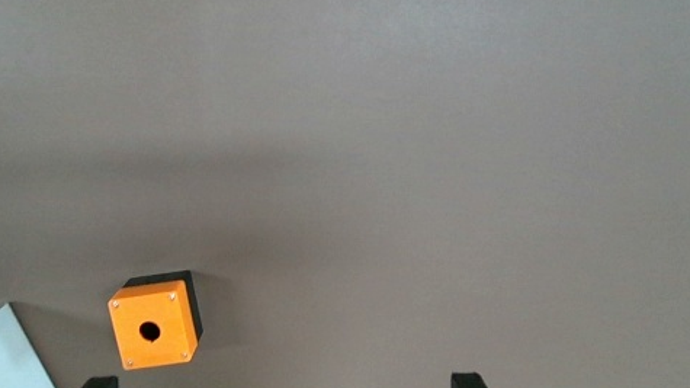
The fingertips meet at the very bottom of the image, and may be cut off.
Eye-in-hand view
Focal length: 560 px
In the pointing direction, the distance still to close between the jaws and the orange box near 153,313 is 39.8 cm.
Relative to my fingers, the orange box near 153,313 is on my left.
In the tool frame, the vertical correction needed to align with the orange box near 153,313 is 12.5 cm down.
